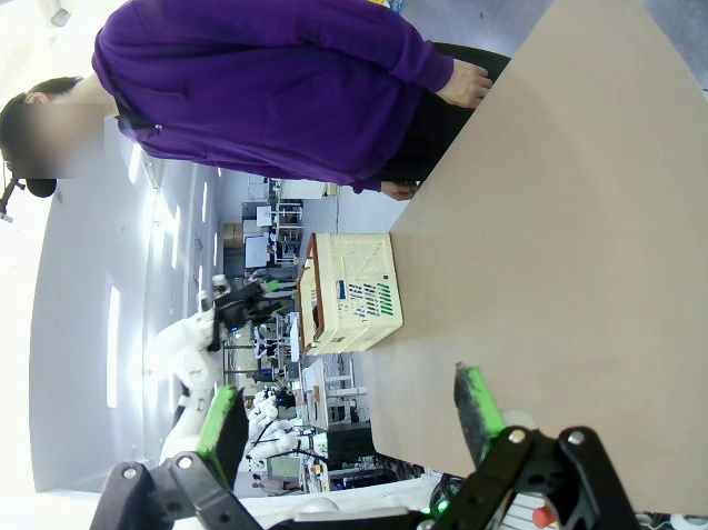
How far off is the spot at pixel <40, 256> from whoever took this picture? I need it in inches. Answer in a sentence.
Relative to the camera, the spot at pixel <40, 256> sits at a depth of 84.5 in.
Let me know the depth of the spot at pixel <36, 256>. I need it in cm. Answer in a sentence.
From the lens, the spot at pixel <36, 256> is about 208.3 cm away.
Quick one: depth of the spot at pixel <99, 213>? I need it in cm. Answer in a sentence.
The spot at pixel <99, 213> is at a depth of 293.5 cm.
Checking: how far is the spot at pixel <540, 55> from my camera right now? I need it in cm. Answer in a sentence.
In camera coordinates, the spot at pixel <540, 55> has a depth of 45.4 cm.
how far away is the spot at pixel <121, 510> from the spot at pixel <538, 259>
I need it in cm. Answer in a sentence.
A straight line from the spot at pixel <538, 259> to the spot at pixel <121, 510> would be 51.9 cm long.
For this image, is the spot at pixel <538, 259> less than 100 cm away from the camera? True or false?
true
